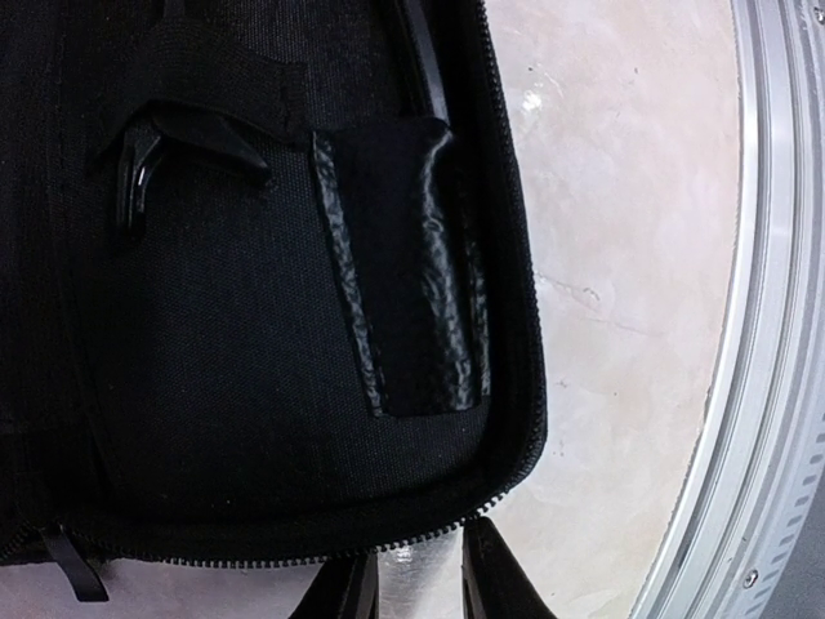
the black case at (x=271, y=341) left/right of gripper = left
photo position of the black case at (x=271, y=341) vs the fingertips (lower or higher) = higher
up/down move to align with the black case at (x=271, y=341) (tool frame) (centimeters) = up 4.5
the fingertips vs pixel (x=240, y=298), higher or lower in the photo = lower
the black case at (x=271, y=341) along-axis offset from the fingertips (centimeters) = 0.9
